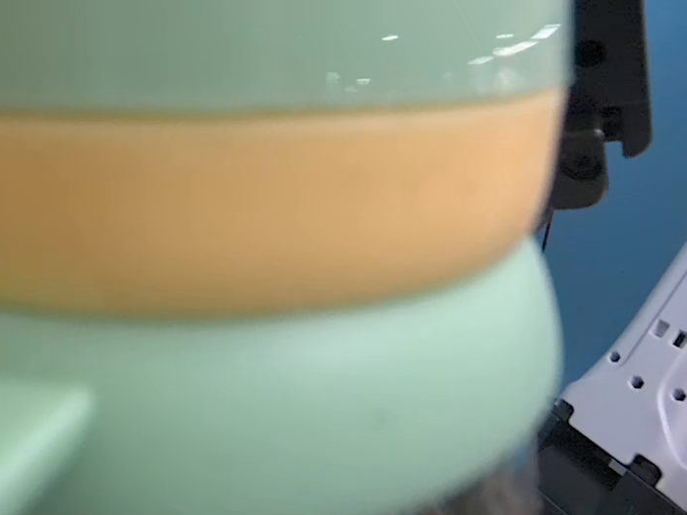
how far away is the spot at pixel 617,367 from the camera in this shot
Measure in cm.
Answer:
40.8cm.
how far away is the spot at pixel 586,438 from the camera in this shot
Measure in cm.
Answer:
40.8cm.
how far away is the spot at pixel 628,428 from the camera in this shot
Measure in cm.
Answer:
39.6cm.
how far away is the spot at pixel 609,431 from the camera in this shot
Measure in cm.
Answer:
39.9cm.
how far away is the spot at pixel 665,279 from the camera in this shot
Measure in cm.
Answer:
41.2cm.
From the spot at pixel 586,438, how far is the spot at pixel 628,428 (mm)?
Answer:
22mm.
